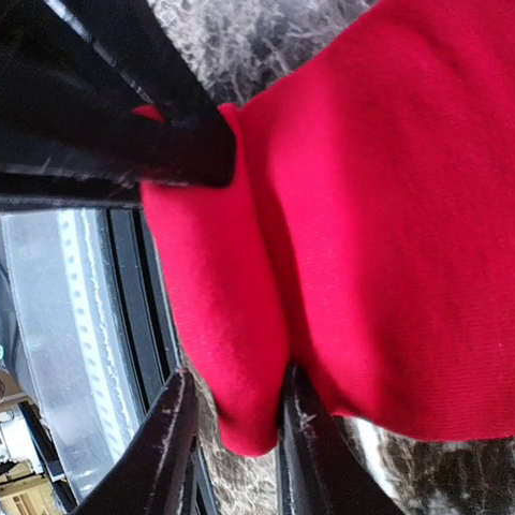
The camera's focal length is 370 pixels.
1. Does the red fabric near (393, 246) lie closer than 20 millimetres to the tips of the claw? Yes or no?
No
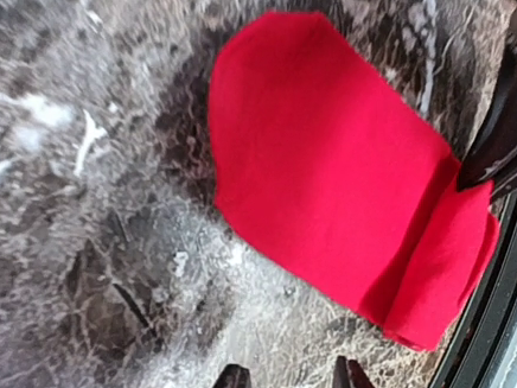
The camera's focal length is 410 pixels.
2. Does the red fabric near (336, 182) lie closer than 98 millimetres to the tips of the claw? Yes or no?
Yes
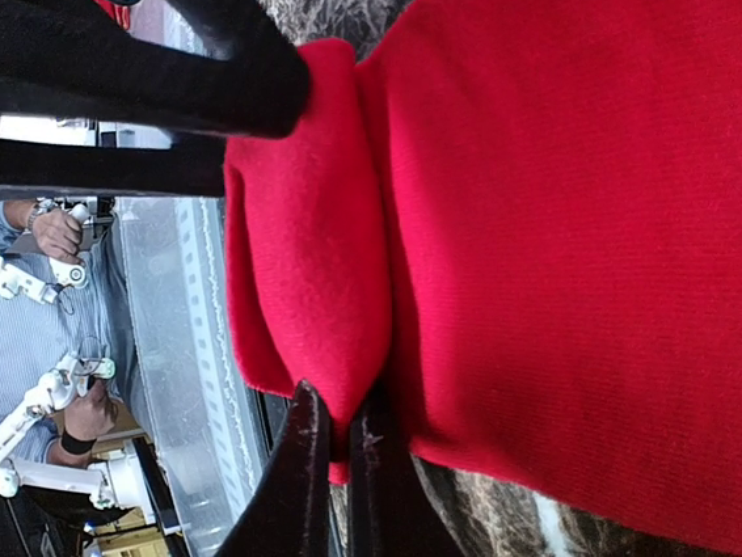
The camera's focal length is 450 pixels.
3. Does the red fabric near (511, 210) lie closer than 29 millimetres to the tips of the claw? Yes or no?
No
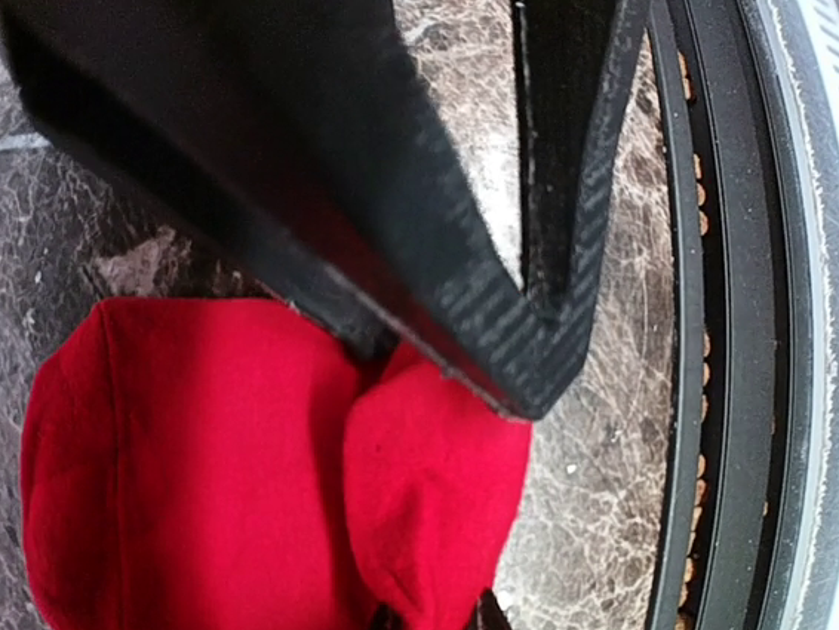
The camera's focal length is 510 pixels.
4. Does the black edge rail near (678, 137) lie closer than 200 millimetres to the tips of the claw? Yes or no?
Yes
